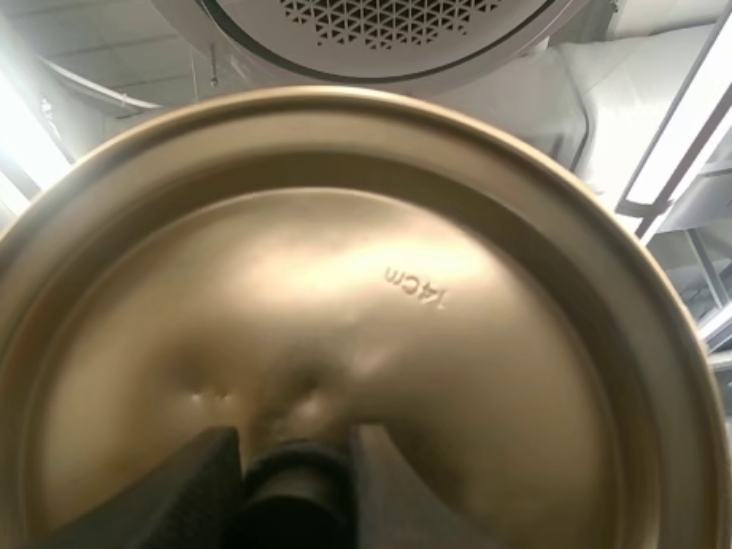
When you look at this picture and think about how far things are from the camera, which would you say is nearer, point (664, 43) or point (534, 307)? In the depth comparison of point (664, 43) and point (534, 307), the closer one is point (534, 307).
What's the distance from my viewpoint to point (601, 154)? In camera coordinates, point (601, 154) has a depth of 2111 mm.
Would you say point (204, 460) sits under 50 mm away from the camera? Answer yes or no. no
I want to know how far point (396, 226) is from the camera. Point (396, 226) is at a depth of 147 mm.
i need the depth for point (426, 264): Measured from the camera, point (426, 264) is 146 mm away.
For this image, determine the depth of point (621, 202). The picture puts point (621, 202) at a depth of 2229 mm.
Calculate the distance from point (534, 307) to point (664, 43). Going straight from point (534, 307) to point (664, 43) covers 2343 mm.
